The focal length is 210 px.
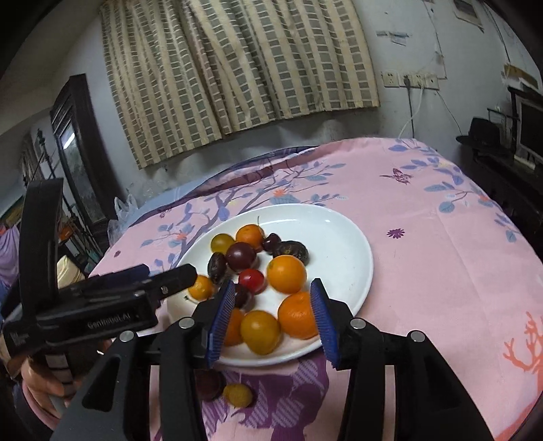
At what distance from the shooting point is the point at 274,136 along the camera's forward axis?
0.996 metres

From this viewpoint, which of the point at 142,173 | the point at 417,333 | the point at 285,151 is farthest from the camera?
the point at 142,173

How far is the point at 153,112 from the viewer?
3.014ft

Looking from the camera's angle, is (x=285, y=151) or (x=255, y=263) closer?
(x=255, y=263)

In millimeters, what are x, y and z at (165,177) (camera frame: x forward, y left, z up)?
(1233, 714, 360)

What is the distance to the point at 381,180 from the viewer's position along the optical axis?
379 mm

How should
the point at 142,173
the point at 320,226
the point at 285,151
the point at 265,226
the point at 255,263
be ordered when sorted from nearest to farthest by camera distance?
the point at 255,263, the point at 320,226, the point at 265,226, the point at 285,151, the point at 142,173

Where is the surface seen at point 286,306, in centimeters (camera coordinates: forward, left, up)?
(17.4, -1.2, -6.5)

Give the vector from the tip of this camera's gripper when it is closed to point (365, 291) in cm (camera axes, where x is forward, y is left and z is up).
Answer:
(4.3, -8.3, -1.9)

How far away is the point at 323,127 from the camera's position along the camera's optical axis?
0.927 meters

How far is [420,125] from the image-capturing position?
0.772 meters

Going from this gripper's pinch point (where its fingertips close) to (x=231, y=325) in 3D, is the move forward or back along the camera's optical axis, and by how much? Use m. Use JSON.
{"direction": "forward", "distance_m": 0.045}

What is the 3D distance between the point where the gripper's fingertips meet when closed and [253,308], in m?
0.112

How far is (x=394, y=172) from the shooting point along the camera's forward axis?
39.3 centimetres

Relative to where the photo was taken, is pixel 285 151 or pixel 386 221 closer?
pixel 386 221

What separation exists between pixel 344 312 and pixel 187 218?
0.455 metres

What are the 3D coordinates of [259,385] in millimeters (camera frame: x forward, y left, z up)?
(154, 12, -142)

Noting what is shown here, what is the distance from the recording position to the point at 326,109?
2.455 ft

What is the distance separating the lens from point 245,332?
166 millimetres

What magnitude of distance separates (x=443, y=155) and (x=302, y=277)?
1.180 meters

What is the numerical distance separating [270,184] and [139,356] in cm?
47.2

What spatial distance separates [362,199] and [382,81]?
2.791 ft

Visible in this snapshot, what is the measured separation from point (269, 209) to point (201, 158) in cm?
95.8

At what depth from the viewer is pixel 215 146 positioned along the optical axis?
3.506 feet

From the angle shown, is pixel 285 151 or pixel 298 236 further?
pixel 285 151

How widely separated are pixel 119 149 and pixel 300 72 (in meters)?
1.317

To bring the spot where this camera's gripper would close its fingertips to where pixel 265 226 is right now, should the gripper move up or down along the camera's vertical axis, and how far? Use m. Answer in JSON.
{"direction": "up", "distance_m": 0.045}
